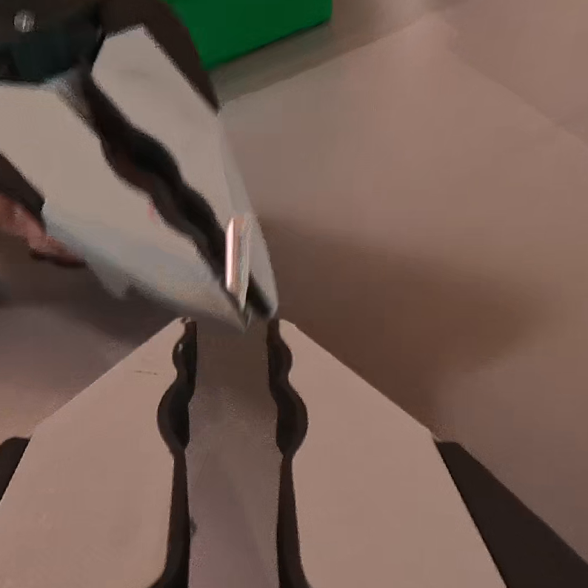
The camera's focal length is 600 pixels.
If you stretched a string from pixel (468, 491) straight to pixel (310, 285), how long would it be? roughly 19.0 centimetres
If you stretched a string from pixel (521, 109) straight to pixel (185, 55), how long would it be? roughly 21.0 centimetres
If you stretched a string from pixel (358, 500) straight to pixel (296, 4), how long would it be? roughly 40.3 centimetres
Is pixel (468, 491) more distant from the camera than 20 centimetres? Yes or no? no
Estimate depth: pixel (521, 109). roughly 34.3 centimetres
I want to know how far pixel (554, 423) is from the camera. roughly 21.1 centimetres
